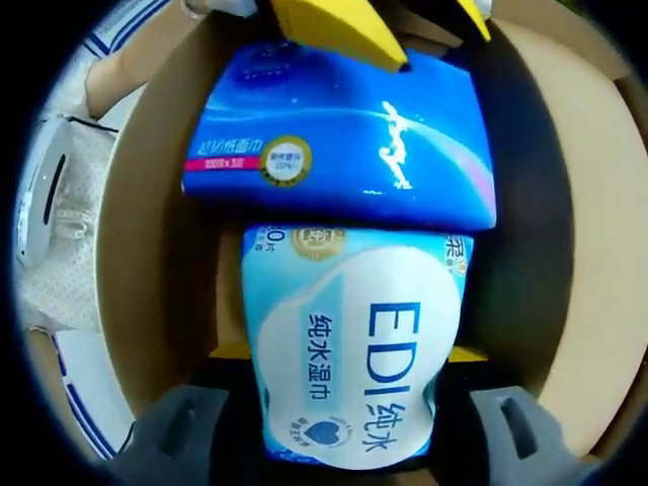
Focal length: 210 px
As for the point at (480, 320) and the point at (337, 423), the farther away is the point at (480, 320).
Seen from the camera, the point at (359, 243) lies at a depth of 2.7 inches.
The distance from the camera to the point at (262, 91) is 2.6 inches.
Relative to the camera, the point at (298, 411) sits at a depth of 2.5 inches.
